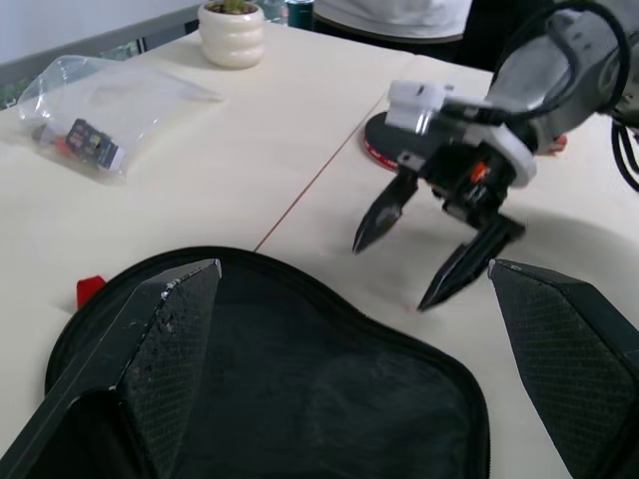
### Range to point <104, 196>? I need it in m.
0.366 m.

### Would you say point <222, 232> is behind point <580, 36>, depth-wise, from the camera's view? (yes/no)
Yes.

### Point <392, 332> — depth? I need it in m.
0.272 m.

### I wonder if point <158, 126> is further away from the camera than point <630, 30>. (yes/no)
Yes.

### Point <392, 332> to point <104, 196>, how far? I need it in m.
0.288 m.

